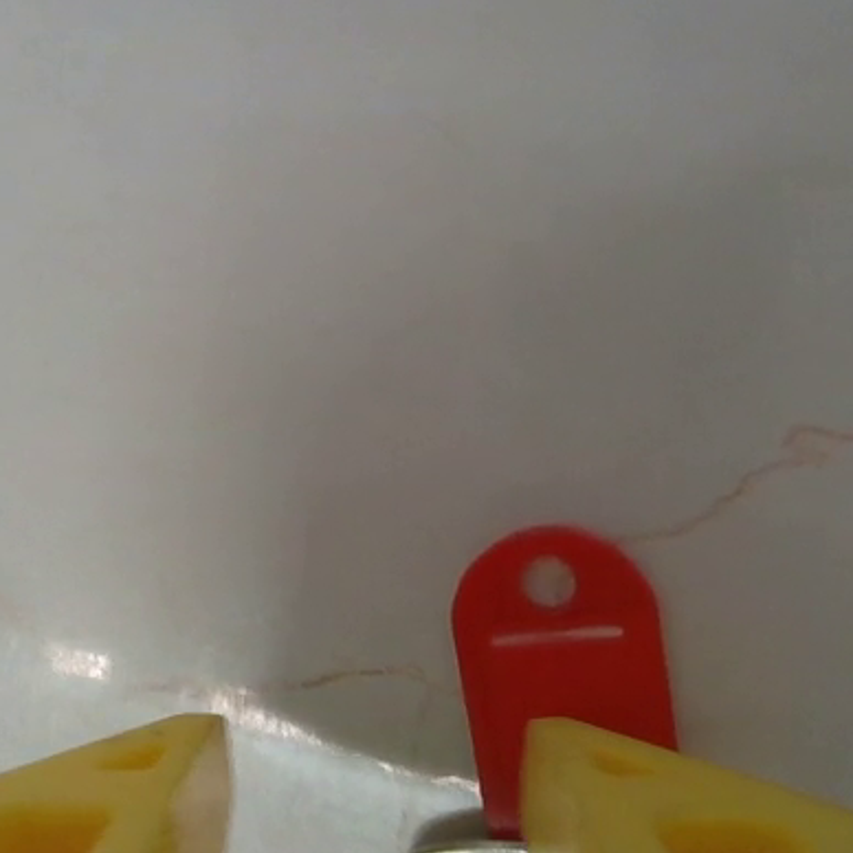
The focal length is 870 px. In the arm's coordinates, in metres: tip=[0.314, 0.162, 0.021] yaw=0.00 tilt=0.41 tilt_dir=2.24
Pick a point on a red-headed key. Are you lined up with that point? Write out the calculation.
Red-headed key: pixel (557, 658)
Going straight down, the gripper lands at: (396, 720)
Gap right in the picture ~ 0.019 m
Gap up in the picture ~ 0.011 m
Picture right, in the arm's axes = (cos(yaw), sin(yaw)) = (cos(0.00), sin(0.00)) = (1.000, 0.000)
Picture up, in the arm's axes = (-sin(yaw), cos(yaw)) = (0.000, 1.000)
Move = gap right * picture right + gap up * picture up = 0.019 * (1.000, 0.000) + 0.011 * (0.000, 1.000) = (0.019, 0.011) m
Goal = tip + move = (0.314, 0.162) + (0.019, 0.011) = (0.333, 0.173) m
Length of the move = sqrt(0.019**2 + 0.011**2) = 0.022 m
Lined up (within 0.02 m)? 0.022 >= 0.02, so no
